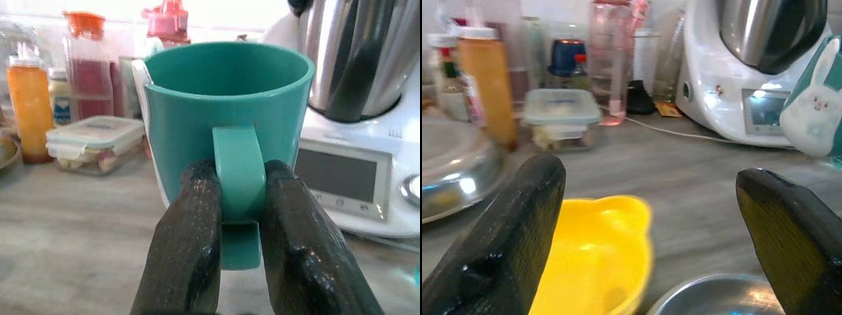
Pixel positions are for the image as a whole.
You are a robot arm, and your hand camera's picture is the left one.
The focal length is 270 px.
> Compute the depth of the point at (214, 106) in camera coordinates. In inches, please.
Close to 3.5 in.
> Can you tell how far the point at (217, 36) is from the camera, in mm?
The point at (217, 36) sits about 591 mm away.
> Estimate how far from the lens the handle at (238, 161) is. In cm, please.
It's 8.1 cm away.
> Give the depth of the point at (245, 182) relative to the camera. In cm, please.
About 7.6 cm from the camera.
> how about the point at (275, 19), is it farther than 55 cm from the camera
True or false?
False.
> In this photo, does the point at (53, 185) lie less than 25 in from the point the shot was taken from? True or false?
True.
